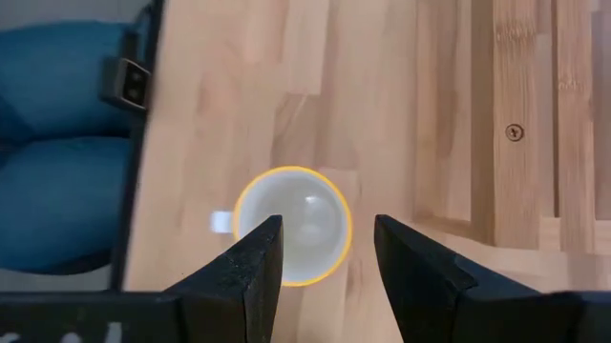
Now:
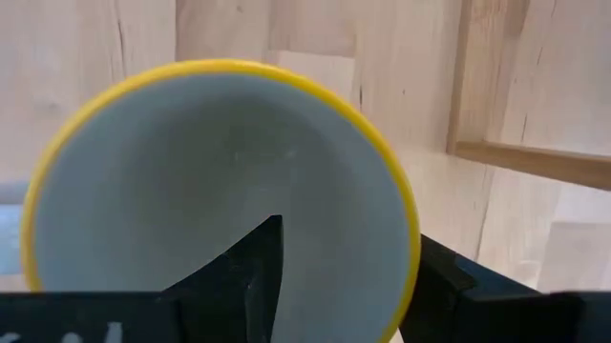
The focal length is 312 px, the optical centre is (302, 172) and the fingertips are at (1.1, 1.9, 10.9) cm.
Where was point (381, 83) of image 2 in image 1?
[371, 183]
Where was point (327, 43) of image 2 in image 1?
[343, 163]
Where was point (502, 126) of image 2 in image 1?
[447, 207]
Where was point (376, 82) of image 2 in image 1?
[369, 182]
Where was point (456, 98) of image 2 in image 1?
[414, 190]
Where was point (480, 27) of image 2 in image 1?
[424, 150]
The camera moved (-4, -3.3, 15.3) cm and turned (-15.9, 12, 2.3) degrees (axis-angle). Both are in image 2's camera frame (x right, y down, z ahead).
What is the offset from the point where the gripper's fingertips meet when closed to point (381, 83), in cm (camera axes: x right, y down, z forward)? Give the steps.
In image 1: (371, 183)
Lens distortion: small
Corrected for the turn = (371, 183) rotated by (15.9, -12, -2.3) degrees = (304, 94)
Disparity in x = 304 - 381 = -77 px
Pixels from centre = 304 - 302 = 2 px
Depth = (focal length · move right - pixels from centre · move ahead) / disparity = (312 · (-4) - 2 · 15.3) / (-77) = (-1248 - 30.6) / (-77) = -1278.6 / (-77) = 16.6 cm
Right of the camera = (x - centre x) · depth / focal length = (381 - 302) · 16.6 / 312 = 4.2 cm
Down from the camera = (y - centre y) · depth / focal length = (83 - 172) · 16.6 / 312 = -4.7 cm
Offset = (right, down, depth) - fingertips = (4.2, -4.7, 16.6) - (1.1, 1.9, 10.9) = (3.1, -6.6, 5.7) cm
Between the fingers? no
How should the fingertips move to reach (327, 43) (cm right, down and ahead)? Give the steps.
In image 1: (343, 163)
Lens distortion: small
Corrected for the turn = (343, 163) rotated by (15.9, -12, -2.3) degrees = (275, 73)
Disparity in x = 275 - 327 = -52 px
Pixels from centre = 275 - 302 = -27 px
Depth = (focal length · move right - pixels from centre · move ahead) / disparity = (312 · (-4) - (-27) · 15.3) / (-52) = (-1248 - (-413.1)) / (-52) = -834.9 / (-52) = 16.1 cm
Right of the camera = (x - centre x) · depth / focal length = (327 - 302) · 16.1 / 312 = 1.3 cm
Down from the camera = (y - centre y) · depth / focal length = (43 - 172) · 16.1 / 312 = -6.7 cm
Offset = (right, down, depth) - fingertips = (1.3, -6.7, 16.1) - (1.1, 1.9, 10.9) = (0.2, -8.6, 5.2) cm
Between the fingers? no
